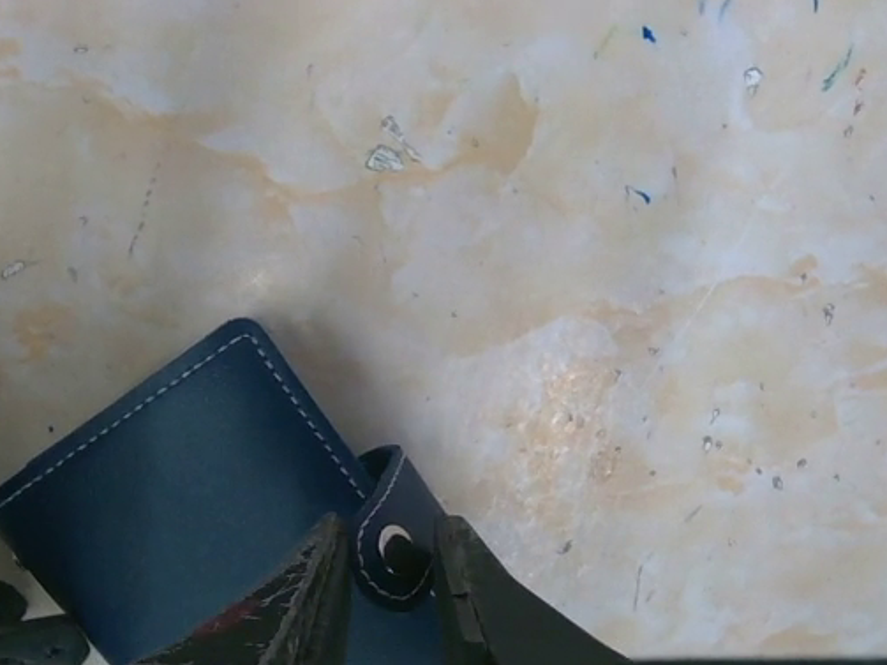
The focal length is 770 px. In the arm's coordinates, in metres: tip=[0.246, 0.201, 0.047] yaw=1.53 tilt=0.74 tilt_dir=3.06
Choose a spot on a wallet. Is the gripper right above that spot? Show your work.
Wallet: pixel (152, 515)
Where the gripper would land: (394, 528)
Gap right in the image: about -0.051 m
Gap up in the image: about -0.001 m
Image right, in the arm's axes = (cos(yaw), sin(yaw)) = (cos(1.53), sin(1.53)) = (0.041, 0.999)
Image up, in the arm's axes = (-sin(yaw), cos(yaw)) = (-0.999, 0.041)
Move = gap right * image right + gap up * image up = -0.051 * (0.041, 0.999) + (-0.001) * (-0.999, 0.041) = (-0.001, -0.051) m
New position = tip + move = (0.246, 0.201) + (-0.001, -0.051) = (0.245, 0.150) m
Distance to move = sqrt((-0.001)^2 + (-0.051)^2) = 0.051 m
Lined up (within 0.02 m)? 0.051 >= 0.02, so no
